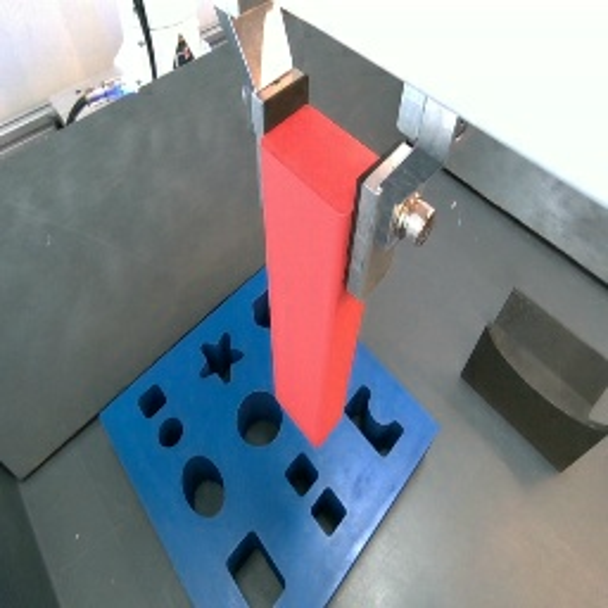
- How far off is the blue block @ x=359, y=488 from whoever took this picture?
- 31.9 centimetres
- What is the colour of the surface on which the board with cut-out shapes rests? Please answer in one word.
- Grey
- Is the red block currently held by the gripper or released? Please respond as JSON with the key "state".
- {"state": "held"}
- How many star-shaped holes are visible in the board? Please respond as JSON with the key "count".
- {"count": 1}
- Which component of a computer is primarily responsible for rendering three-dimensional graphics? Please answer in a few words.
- The graphics processing unit
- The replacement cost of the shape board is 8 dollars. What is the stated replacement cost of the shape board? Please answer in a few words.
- 8 dollars
